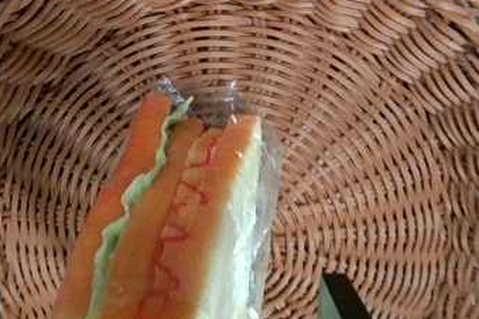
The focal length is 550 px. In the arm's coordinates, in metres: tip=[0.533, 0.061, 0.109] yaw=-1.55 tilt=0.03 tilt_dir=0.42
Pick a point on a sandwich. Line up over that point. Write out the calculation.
Sandwich: pixel (168, 257)
Going straight down, the gripper lands at: (162, 284)
Offset right in the image ≈ 0.002 m
Offset up in the image ≈ 0.009 m
Image right, in the arm's axes = (cos(yaw), sin(yaw)) = (cos(-1.55), sin(-1.55)) = (0.021, -1.000)
Image up, in the arm's axes = (-sin(yaw), cos(yaw)) = (1.000, 0.021)
Move = offset right * image right + offset up * image up = 0.002 * (0.021, -1.000) + 0.009 * (1.000, 0.021) = (0.009, -0.002) m
Goal = tip + move = (0.533, 0.061) + (0.009, -0.002) = (0.542, 0.059) m
Length of the move = sqrt(0.009^2 + (-0.002)^2) = 0.009 m
Lined up already (within 0.02 m)? 0.009 < 0.02, so yes
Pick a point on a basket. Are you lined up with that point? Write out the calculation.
Basket: pixel (426, 130)
Going straight down, the gripper lands at: (162, 284)
Offset right in the image ≈ 0.115 m
Offset up in the image ≈ 0.029 m
Image right, in the arm's axes = (cos(yaw), sin(yaw)) = (cos(-1.55), sin(-1.55)) = (0.021, -1.000)
Image up, in the arm's axes = (-sin(yaw), cos(yaw)) = (1.000, 0.021)
Move = offset right * image right + offset up * image up = 0.115 * (0.021, -1.000) + 0.029 * (1.000, 0.021) = (0.031, -0.114) m
Goal = tip + move = (0.533, 0.061) + (0.031, -0.114) = (0.564, -0.053) m
Length of the move = sqrt(0.031^2 + (-0.114)^2) = 0.118 m
Lined up (within 0.02 m)? 0.118 >= 0.02, so no
